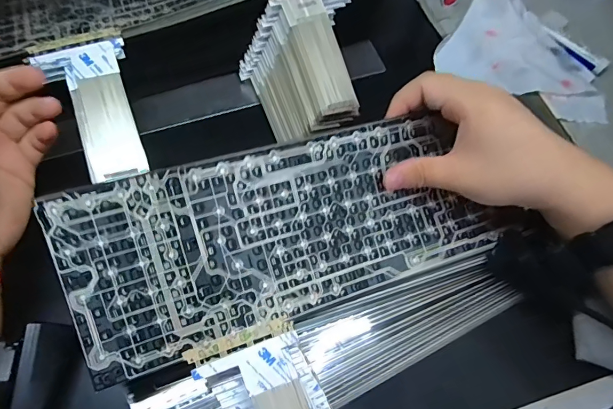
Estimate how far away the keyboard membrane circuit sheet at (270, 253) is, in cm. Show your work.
Opposite edges: (70, 314), (495, 222)
True span ≈ 30.7 cm
Span in the image = √((495 - 70)² + (314 - 222)²) = 435 px
Focal length ≈ 400 px
Depth = focal length · true span / span in the image = 400 · 30.7 / 435 = 28.2 cm
